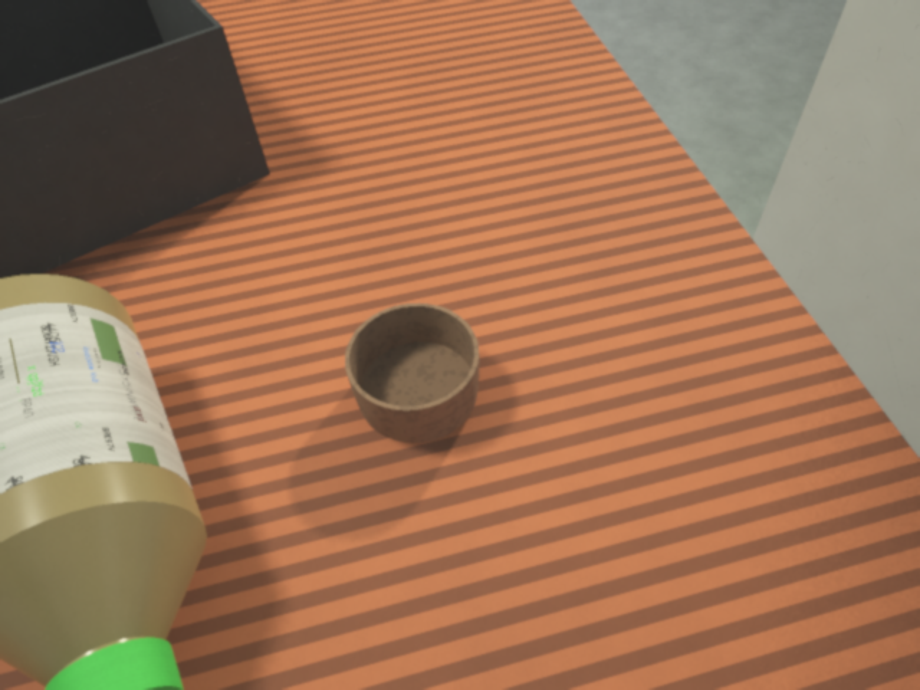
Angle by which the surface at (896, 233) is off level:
90 degrees
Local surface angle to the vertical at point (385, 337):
3 degrees
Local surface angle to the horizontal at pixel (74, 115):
90 degrees
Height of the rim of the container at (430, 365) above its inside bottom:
2 cm
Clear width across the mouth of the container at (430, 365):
5 cm
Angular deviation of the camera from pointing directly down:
38 degrees
